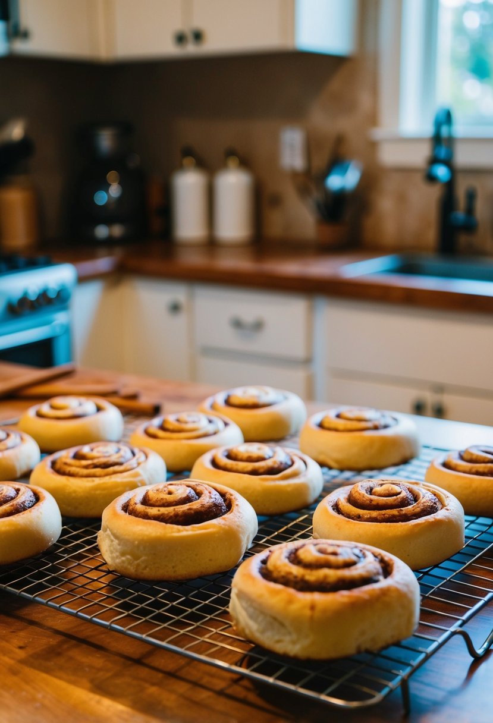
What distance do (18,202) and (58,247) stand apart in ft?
0.73

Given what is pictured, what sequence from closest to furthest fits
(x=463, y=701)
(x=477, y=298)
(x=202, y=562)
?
(x=463, y=701), (x=202, y=562), (x=477, y=298)

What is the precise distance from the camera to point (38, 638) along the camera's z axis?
835mm

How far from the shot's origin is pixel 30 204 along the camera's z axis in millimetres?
3225

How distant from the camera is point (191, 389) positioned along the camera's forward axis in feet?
5.32

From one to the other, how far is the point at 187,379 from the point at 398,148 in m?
1.12

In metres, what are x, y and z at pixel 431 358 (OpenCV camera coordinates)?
(0.52, -0.01, 2.36)

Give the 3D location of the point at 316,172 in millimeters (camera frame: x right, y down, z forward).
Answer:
(270, -735, 3260)

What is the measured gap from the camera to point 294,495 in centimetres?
108

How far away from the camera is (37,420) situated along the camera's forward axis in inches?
52.8

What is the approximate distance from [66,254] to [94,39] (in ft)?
2.78

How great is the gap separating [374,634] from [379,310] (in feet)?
5.76

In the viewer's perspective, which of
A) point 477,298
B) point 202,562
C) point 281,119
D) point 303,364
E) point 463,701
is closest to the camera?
point 463,701

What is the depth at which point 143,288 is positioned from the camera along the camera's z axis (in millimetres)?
2928

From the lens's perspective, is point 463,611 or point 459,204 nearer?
point 463,611

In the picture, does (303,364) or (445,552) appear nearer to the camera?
(445,552)

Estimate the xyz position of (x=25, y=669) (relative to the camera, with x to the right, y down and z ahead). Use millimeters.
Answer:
(-206, 288, 784)

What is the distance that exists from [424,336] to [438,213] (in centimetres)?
80

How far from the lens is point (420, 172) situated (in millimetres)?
3006

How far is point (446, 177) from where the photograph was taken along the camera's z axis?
8.95 feet

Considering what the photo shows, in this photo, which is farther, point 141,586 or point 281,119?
point 281,119

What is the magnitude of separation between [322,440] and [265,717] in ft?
1.90

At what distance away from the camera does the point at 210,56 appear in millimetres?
3287
